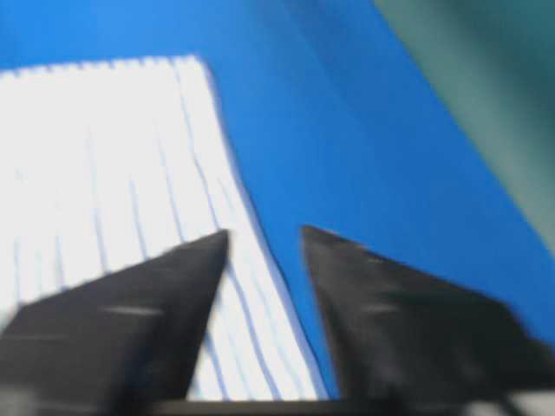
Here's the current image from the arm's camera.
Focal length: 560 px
At what distance from the camera does pixel x=505, y=18 appear?
(A) 599 millimetres (B) 334 millimetres (C) 186 millimetres
(A)

At what distance from the camera does pixel x=490, y=62 appear?
(A) 544 millimetres (B) 1141 millimetres
(A)

At what distance from the camera does pixel x=261, y=278 appear?
(A) 380 millimetres (B) 727 millimetres
(A)

At what distance from the camera does pixel x=74, y=100 appear?
(A) 486 millimetres (B) 291 millimetres
(A)

